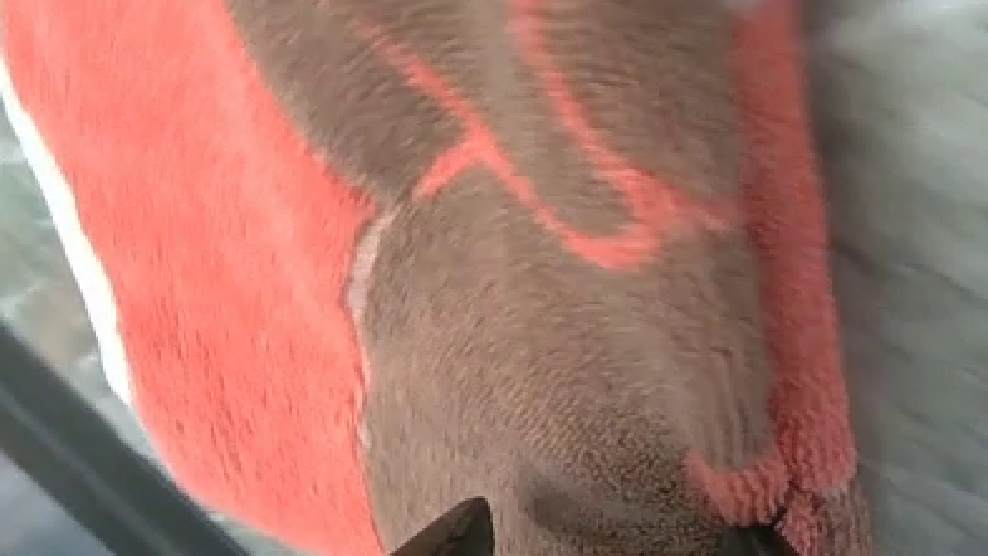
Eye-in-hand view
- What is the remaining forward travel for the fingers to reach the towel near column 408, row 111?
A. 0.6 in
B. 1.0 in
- B. 1.0 in
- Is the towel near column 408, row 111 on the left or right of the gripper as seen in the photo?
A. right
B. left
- B. left
